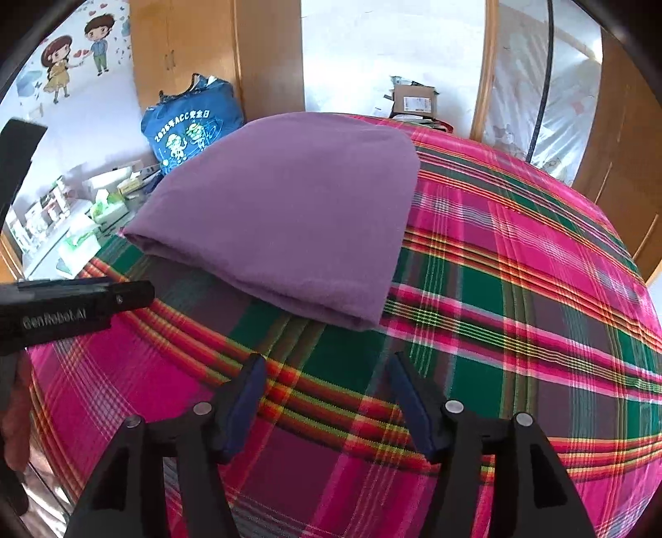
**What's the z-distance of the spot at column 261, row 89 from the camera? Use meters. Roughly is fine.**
It's 0.84 meters away.

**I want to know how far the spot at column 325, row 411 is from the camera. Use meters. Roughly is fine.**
Depth: 0.11 meters.

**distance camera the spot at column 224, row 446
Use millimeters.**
Its depth is about 61 millimeters.

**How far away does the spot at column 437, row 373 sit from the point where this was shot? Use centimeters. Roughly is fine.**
Roughly 12 centimeters.

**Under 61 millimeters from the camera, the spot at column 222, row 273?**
no

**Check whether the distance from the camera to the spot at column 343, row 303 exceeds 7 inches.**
no

